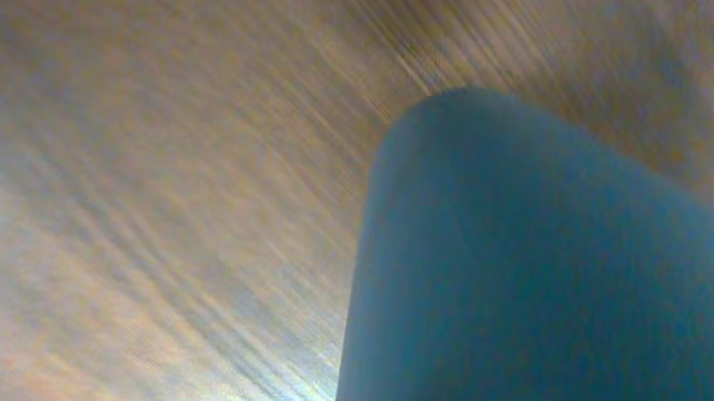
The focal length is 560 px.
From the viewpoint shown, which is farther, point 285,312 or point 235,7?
point 285,312

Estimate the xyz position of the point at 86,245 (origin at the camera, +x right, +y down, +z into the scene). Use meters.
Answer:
(-0.129, 0.022, 0.260)

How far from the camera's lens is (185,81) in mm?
251

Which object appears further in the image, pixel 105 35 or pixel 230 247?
pixel 230 247

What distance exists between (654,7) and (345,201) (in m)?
0.172

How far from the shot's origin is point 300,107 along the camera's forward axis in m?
0.260

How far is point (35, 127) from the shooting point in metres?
0.246

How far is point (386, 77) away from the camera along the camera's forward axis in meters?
0.262

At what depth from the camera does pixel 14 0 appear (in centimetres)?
23.5

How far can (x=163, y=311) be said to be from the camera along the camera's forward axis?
271 millimetres

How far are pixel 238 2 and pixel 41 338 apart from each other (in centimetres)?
18.8

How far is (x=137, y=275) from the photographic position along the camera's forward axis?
0.266 metres

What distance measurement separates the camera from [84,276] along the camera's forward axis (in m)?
0.263

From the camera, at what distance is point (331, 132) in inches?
10.40

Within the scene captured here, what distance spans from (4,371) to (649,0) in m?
0.362

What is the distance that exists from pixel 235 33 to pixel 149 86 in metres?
0.045

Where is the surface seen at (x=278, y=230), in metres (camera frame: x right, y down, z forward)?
(-0.039, 0.015, 0.271)

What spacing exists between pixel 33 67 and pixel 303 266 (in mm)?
150

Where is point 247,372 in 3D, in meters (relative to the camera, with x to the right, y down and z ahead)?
(-0.058, 0.090, 0.284)

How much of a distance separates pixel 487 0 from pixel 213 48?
0.126m
